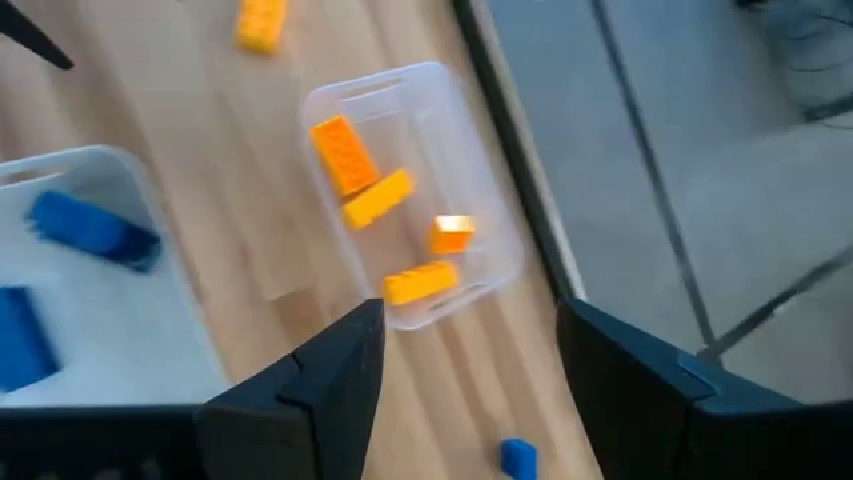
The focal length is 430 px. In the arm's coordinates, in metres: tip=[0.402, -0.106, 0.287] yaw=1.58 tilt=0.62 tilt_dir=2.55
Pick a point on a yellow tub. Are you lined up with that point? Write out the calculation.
Yellow tub: pixel (459, 114)
Where the gripper would land if lowered straight down: (318, 305)
Gap right in the picture ≈ 0.139 m
Gap up in the picture ≈ 0.201 m
Picture right, in the arm's axes = (cos(yaw), sin(yaw)) = (cos(1.58), sin(1.58)) = (-0.009, 1.000)
Picture up, in the arm's axes = (-sin(yaw), cos(yaw)) = (-1.000, -0.009)
Move = gap right * picture right + gap up * picture up = 0.139 * (-0.009, 1.000) + 0.201 * (-1.000, -0.009) = (-0.202, 0.137) m
Target = tip + move = (0.402, -0.106) + (-0.202, 0.137) = (0.200, 0.031) m
Length of the move = sqrt((-0.202)^2 + 0.137^2) = 0.244 m
Lined up (within 0.02 m)? 0.244 >= 0.02, so no
